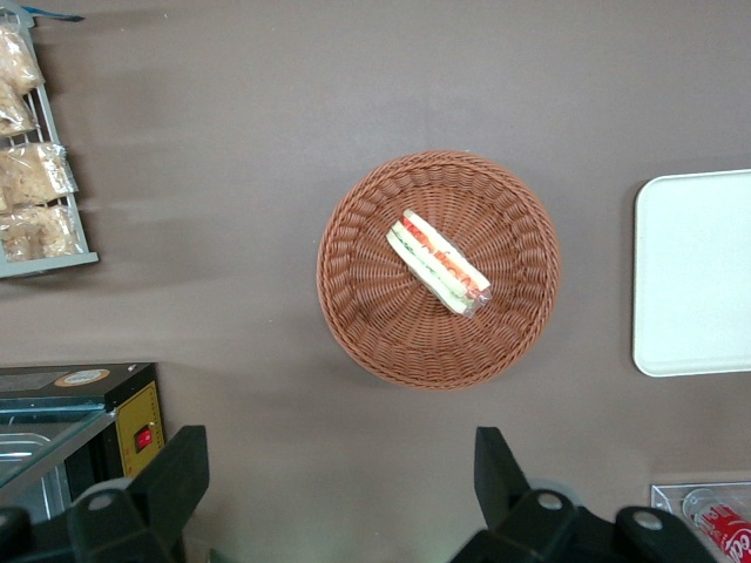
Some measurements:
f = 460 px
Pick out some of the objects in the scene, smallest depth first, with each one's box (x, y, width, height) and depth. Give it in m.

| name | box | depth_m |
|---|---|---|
| wrapped sandwich | [386, 210, 104, 108] | 0.518 |
| clear plastic container | [0, 433, 70, 90] | 0.523 |
| plastic wrapped bread | [0, 184, 12, 31] | 0.547 |
| plastic wrapped bread | [0, 143, 74, 62] | 0.553 |
| gray plastic crate | [0, 0, 99, 278] | 0.569 |
| plastic wrapped bread | [12, 205, 71, 53] | 0.572 |
| white tray | [632, 170, 119, 207] | 0.590 |
| brown wicker basket | [317, 151, 243, 238] | 0.603 |
| red soda can | [682, 488, 69, 75] | 0.606 |

